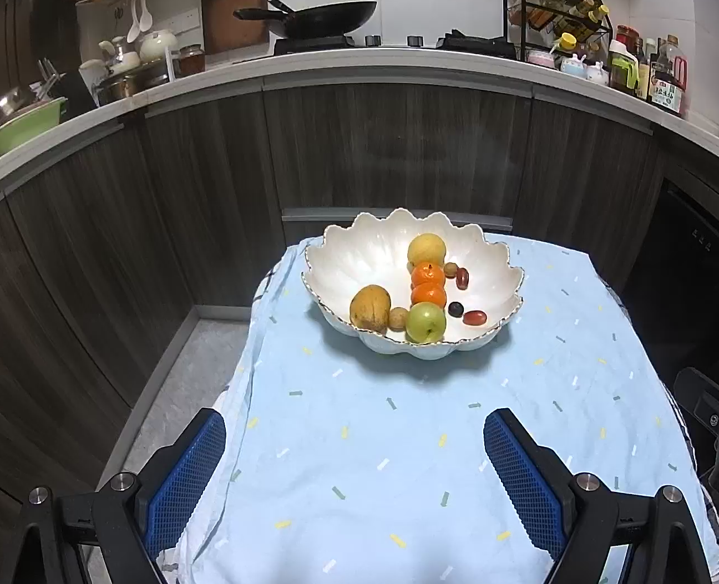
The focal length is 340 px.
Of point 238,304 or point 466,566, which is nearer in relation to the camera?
point 466,566

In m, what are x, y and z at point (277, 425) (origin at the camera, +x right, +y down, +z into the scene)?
(-0.083, 0.134, 0.319)

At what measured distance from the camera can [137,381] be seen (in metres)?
0.789

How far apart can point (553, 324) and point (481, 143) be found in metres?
0.450

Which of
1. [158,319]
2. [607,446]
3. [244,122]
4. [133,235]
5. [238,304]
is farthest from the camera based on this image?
[238,304]

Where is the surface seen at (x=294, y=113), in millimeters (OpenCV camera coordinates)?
(-141, -400, 680)

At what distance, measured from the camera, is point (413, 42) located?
0.636 meters

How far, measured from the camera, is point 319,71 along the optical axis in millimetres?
613

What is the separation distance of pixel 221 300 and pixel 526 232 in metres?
0.944

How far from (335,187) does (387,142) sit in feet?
0.541

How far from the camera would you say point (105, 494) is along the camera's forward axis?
0.054m

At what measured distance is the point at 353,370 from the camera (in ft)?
1.239

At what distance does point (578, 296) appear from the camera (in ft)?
1.524

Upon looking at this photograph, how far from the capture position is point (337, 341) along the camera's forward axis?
41.0 centimetres

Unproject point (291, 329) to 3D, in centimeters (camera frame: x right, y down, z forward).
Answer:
(-8.6, 4.7, 42.2)

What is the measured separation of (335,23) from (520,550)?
108.9 cm

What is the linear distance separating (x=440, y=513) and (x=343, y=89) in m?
0.744

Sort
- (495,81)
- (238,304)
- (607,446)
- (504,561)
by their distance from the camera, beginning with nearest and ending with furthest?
1. (504,561)
2. (607,446)
3. (495,81)
4. (238,304)

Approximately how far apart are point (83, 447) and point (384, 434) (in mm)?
747

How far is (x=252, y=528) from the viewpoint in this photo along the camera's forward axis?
0.232m

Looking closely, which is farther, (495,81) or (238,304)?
(238,304)

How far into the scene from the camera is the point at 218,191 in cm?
81.9

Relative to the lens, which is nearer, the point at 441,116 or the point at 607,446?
the point at 607,446
